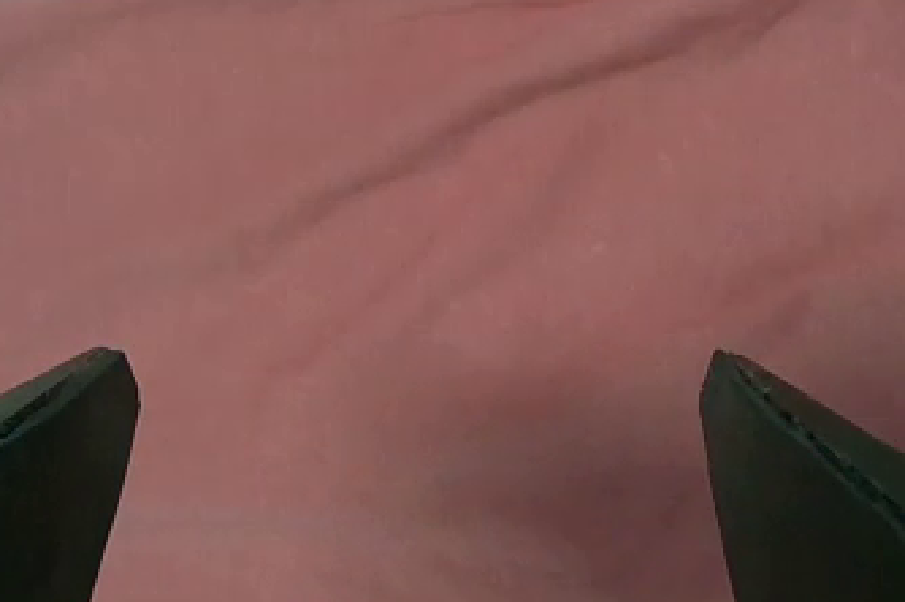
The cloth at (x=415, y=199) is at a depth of 0.252 meters.
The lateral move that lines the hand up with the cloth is 0.005 meters to the left.
